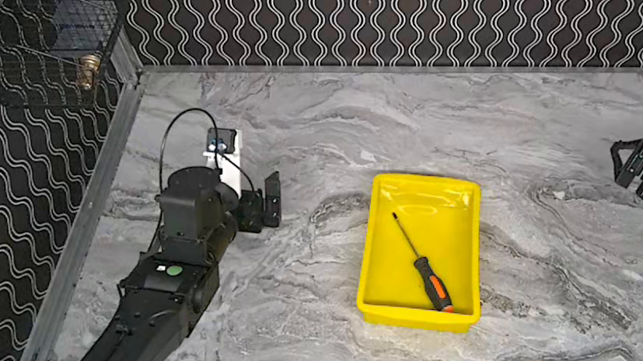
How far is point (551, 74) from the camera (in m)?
1.23
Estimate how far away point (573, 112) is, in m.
1.16
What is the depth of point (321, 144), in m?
1.11
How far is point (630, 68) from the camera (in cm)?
126.1
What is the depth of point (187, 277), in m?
0.61
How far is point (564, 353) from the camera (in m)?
0.87
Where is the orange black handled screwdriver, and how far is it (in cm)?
(437, 289), 89.4 cm
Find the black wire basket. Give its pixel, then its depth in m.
(50, 32), 0.938 m
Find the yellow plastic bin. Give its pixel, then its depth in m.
(442, 218), 1.007 m
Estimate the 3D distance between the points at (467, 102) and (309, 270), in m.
0.47
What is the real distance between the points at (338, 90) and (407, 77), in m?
0.15
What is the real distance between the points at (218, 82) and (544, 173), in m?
0.68
